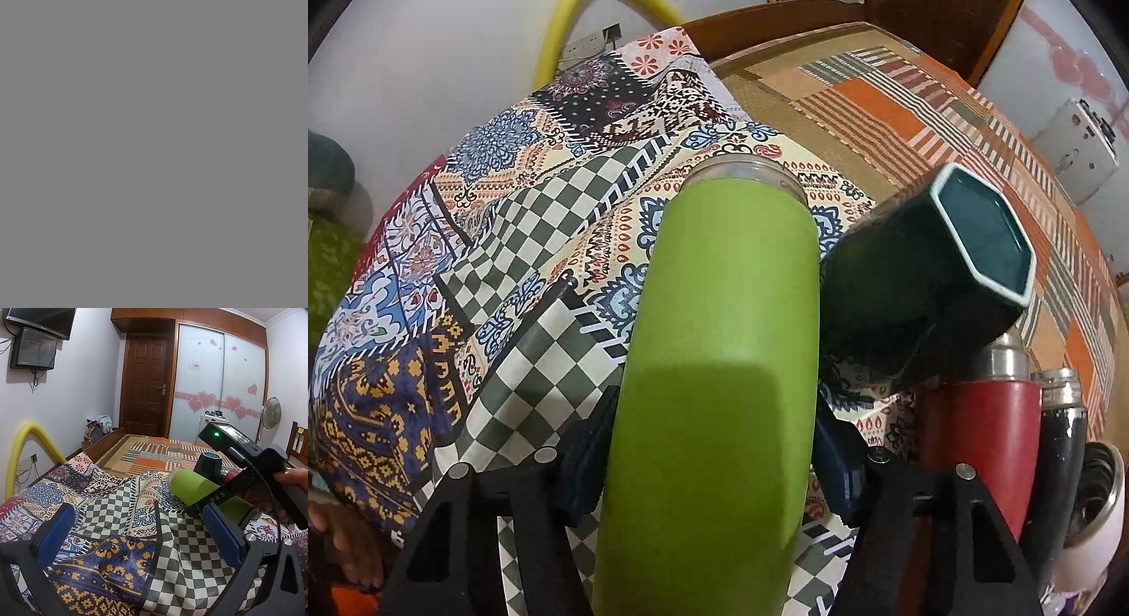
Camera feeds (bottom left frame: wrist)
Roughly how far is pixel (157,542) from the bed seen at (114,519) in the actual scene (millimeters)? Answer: 120
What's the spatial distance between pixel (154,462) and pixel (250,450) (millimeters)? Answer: 757
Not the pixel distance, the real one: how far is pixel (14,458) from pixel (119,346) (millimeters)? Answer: 2589
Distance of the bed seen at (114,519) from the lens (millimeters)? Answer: 262
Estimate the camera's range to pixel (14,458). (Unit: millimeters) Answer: 694
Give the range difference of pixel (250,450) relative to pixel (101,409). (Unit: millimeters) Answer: -1996
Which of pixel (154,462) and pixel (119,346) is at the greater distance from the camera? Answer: pixel (119,346)
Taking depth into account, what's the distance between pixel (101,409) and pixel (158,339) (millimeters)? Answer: 1682
